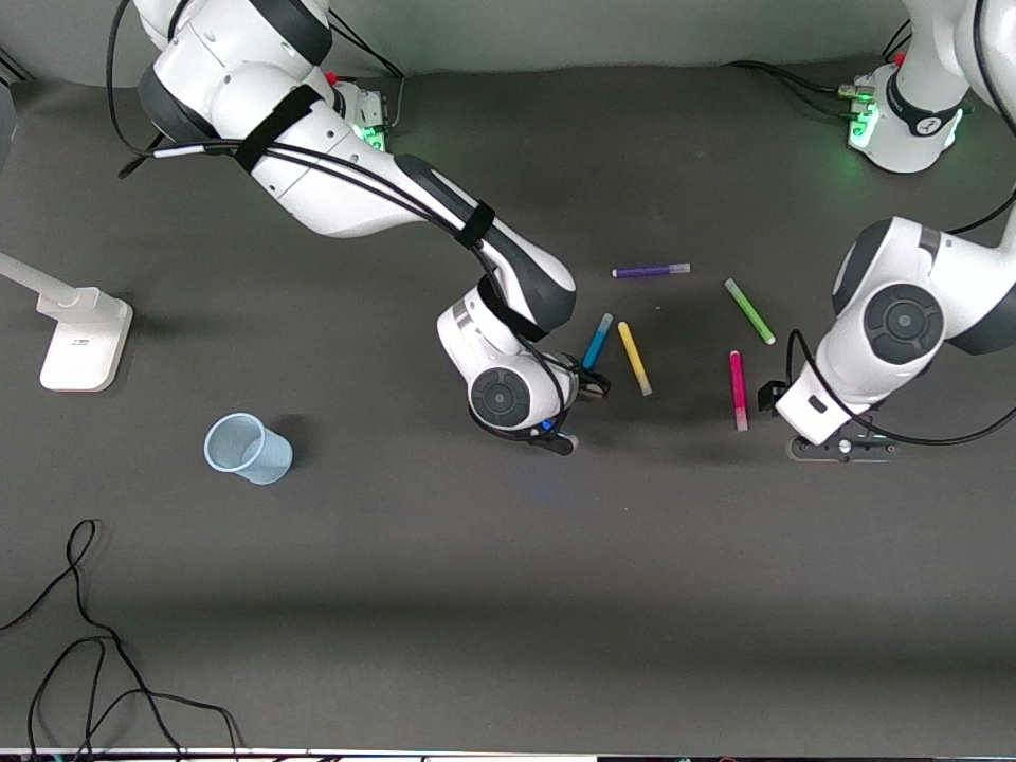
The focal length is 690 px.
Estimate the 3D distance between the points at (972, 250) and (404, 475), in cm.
82.7
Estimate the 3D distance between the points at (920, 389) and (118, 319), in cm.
133.9
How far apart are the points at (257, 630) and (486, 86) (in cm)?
102.7
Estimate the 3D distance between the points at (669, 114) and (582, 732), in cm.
104.3
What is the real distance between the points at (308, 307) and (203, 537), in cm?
40.2
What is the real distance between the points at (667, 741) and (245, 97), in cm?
90.6
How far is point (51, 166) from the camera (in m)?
1.321
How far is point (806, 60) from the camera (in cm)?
132.2
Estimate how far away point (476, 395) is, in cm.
76.4
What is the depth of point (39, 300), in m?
1.132
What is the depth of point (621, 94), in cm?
130.3
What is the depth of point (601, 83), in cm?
131.4
